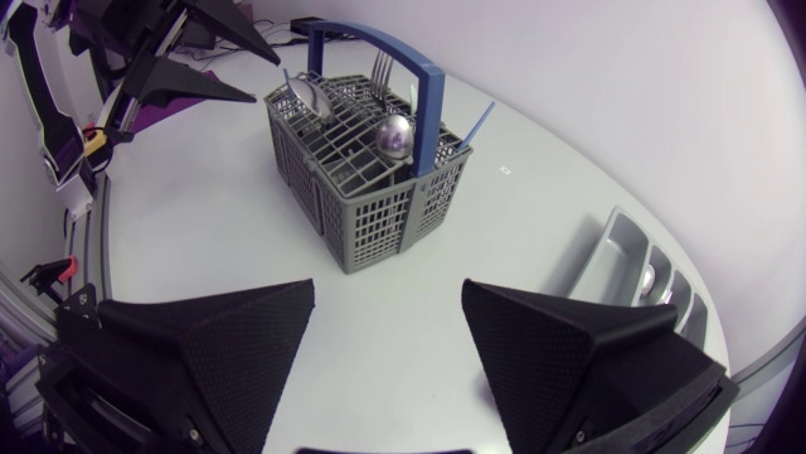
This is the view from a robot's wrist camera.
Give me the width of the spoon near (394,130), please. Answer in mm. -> 28mm.
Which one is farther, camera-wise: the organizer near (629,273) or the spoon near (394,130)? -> The organizer.
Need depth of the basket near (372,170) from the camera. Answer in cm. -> 22.2cm.
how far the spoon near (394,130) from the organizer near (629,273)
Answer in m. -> 0.399m.
